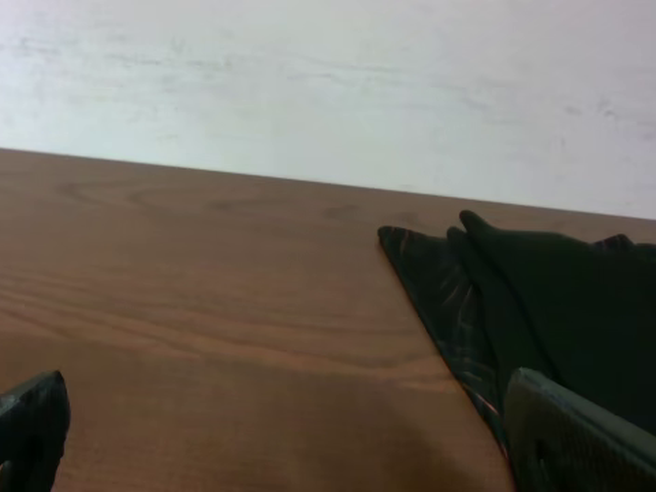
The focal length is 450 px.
the plain black garment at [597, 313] left/right of gripper: right
the plain black garment camera distance: 358 millimeters
